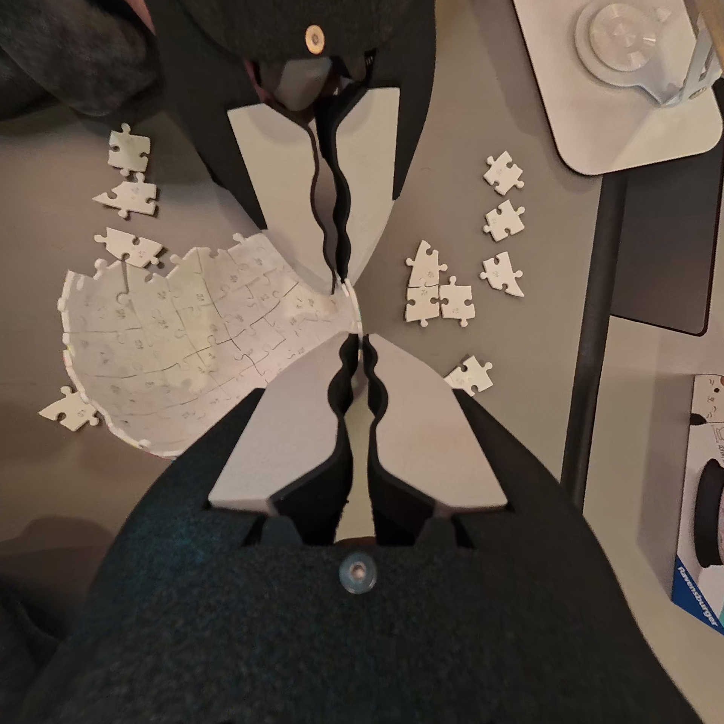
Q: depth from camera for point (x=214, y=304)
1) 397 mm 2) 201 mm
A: 2
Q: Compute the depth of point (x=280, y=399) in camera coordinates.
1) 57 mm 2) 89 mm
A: 2
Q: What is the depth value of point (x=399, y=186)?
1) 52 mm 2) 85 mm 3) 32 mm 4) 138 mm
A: 4
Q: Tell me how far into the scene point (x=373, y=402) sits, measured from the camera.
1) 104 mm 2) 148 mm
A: 1
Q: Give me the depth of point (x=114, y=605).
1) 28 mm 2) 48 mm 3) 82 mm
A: 2
